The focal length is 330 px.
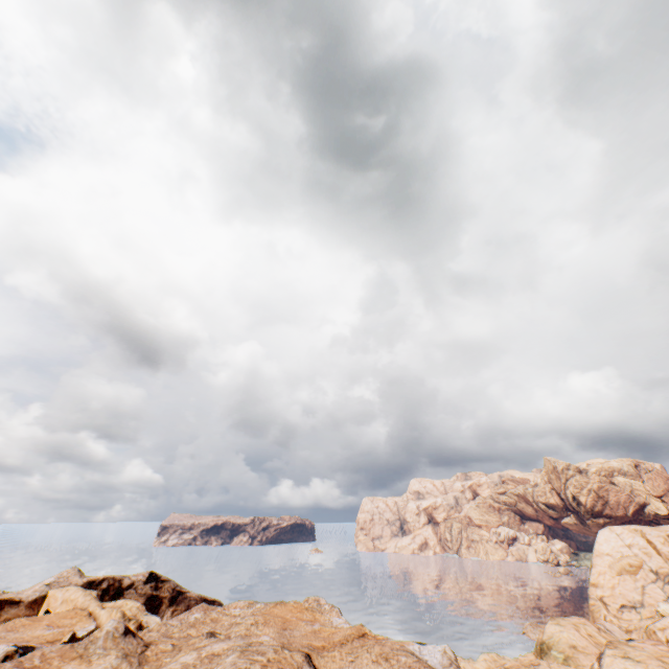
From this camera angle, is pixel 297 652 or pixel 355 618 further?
pixel 355 618

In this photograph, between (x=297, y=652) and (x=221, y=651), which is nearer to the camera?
(x=297, y=652)

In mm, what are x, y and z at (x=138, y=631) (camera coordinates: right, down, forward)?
(-29114, 44175, 49688)

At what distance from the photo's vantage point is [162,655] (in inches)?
1248

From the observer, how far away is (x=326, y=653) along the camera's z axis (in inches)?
1125

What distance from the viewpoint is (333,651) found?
28.6 meters

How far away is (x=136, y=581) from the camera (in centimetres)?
6838

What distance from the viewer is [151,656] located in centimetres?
3153

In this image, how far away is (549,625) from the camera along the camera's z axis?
148 ft

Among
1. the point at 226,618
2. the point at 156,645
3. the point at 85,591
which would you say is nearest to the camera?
the point at 156,645

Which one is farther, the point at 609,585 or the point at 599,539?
the point at 599,539

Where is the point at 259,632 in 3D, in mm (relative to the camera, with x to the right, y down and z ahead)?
(-7750, 30948, 34688)

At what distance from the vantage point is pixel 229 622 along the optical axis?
40.6 meters

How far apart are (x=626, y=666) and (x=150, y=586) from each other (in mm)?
80041

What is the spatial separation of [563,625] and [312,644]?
35.0m

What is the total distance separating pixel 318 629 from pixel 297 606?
535cm

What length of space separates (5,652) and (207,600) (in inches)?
2355

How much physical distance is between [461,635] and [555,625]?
31.5 m

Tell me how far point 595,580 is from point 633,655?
68.0 metres

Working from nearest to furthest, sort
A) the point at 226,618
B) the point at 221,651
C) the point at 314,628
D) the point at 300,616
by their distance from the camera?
the point at 221,651
the point at 314,628
the point at 300,616
the point at 226,618

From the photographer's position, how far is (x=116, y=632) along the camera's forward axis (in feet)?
104

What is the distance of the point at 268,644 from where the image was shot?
28641 mm

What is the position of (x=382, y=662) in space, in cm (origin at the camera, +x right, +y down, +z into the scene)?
(385, 2650, 2705)
